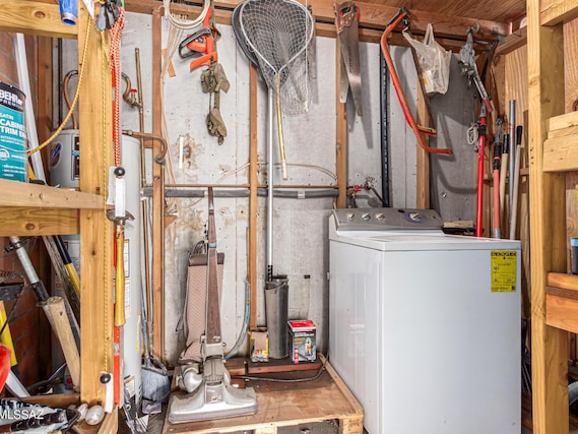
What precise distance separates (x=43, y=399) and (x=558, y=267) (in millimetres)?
1373

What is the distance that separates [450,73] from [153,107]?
2057 millimetres

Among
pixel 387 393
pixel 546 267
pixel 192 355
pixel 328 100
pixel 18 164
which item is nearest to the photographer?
pixel 18 164

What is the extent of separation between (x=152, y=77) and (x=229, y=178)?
73 centimetres

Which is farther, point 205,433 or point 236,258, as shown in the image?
point 236,258

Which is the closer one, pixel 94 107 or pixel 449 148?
pixel 94 107

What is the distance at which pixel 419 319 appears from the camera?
4.69 ft

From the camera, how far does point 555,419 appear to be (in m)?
0.82

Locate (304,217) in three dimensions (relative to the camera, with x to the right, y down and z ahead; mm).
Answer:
(99, 0, 2217)

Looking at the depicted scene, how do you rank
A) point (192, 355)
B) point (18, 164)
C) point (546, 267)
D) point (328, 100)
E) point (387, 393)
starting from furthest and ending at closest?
point (328, 100), point (192, 355), point (387, 393), point (546, 267), point (18, 164)

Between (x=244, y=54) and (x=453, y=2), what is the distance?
1.44 m

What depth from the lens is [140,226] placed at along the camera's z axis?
1789 mm

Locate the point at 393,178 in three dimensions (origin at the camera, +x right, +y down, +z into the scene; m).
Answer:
(0.72, -0.27, 2.35)

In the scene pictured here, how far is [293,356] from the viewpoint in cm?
199

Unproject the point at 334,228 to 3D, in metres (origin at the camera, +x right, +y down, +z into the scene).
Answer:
(0.27, 0.07, 2.01)

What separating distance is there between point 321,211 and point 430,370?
112cm

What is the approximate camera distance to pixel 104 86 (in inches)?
35.4

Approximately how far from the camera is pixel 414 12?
234 cm

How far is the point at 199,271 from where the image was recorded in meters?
1.87

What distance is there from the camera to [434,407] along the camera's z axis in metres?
1.44

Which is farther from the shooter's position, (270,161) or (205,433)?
(270,161)

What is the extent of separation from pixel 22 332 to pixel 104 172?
3.70 ft

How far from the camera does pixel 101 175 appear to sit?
0.90m
